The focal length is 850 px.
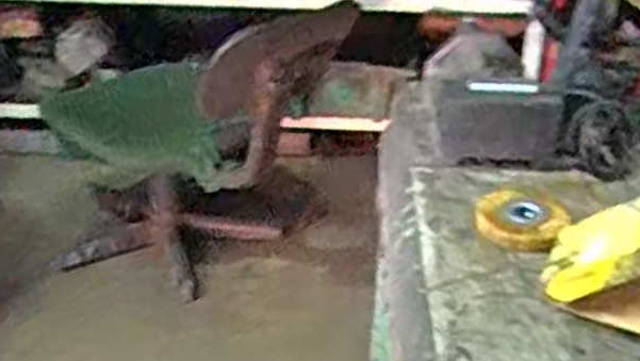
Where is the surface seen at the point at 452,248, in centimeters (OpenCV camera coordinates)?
(14.3, 7.4, 92.6)

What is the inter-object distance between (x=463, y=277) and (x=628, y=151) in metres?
0.350

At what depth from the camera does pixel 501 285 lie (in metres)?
0.867

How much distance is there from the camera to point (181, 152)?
2132 mm

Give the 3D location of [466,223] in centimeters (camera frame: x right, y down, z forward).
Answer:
(16.9, 4.9, 98.4)

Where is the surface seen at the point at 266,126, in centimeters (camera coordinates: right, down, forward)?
(-10.0, -10.2, 160.2)

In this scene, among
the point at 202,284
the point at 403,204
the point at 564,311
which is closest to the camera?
the point at 564,311

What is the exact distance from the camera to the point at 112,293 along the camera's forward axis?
1.842 meters

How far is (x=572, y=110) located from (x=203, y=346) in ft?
3.154

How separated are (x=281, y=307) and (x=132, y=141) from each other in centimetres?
65.5

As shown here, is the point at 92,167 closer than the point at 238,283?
No

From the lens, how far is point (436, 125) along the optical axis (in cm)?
111.6

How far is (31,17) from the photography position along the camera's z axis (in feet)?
7.402

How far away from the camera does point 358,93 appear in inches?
88.40

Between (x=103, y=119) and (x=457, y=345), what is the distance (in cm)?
157.9

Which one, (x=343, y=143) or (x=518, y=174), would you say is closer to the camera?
(x=518, y=174)

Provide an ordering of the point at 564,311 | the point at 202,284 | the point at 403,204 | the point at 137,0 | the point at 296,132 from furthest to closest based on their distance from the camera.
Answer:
the point at 296,132, the point at 137,0, the point at 202,284, the point at 403,204, the point at 564,311

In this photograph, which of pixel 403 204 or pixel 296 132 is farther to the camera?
pixel 296 132

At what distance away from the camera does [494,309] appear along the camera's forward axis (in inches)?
32.83

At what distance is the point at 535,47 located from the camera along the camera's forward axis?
7.044 ft

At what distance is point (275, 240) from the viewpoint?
76.90 inches

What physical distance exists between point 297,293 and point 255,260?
155 mm

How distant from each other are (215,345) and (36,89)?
112.7cm
